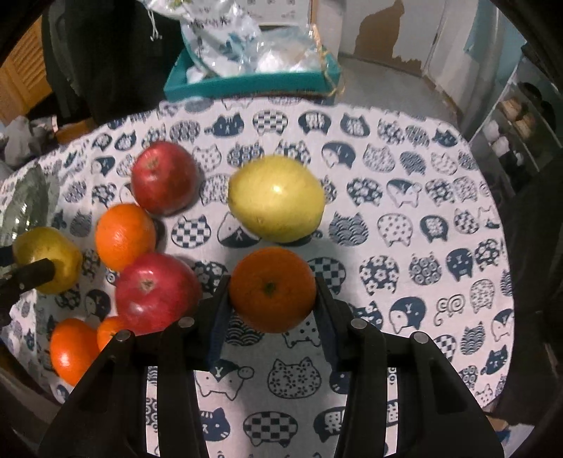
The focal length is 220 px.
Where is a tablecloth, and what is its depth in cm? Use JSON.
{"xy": [422, 218], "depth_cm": 19.7}
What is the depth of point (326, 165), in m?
0.226
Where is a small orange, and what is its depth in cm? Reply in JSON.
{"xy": [273, 289], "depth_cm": 8.9}
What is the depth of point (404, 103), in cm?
88.6
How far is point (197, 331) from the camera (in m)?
0.072
